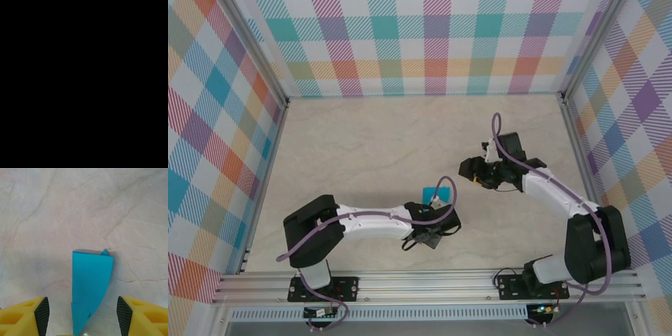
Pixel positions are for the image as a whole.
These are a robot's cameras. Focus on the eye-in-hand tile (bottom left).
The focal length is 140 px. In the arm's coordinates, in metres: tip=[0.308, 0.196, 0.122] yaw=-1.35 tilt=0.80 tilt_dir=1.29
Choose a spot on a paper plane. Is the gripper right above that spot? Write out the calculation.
Paper plane: pixel (91, 276)
Where the gripper would land: (143, 271)
Gap right in the image: about -0.082 m
Gap up in the image: about -0.021 m
Image right, in the arm's axes = (cos(yaw), sin(yaw)) = (cos(-1.35), sin(-1.35)) = (0.219, -0.976)
Image up, in the arm's axes = (-sin(yaw), cos(yaw)) = (0.976, 0.219)
Move = gap right * image right + gap up * image up = -0.082 * (0.219, -0.976) + (-0.021) * (0.976, 0.219) = (-0.038, 0.075) m
Target = tip + move = (0.308, 0.196) + (-0.038, 0.075) = (0.270, 0.271) m
Length of the move = sqrt((-0.038)^2 + 0.075^2) = 0.084 m
Lined up (within 0.02 m)? 0.084 >= 0.02, so no
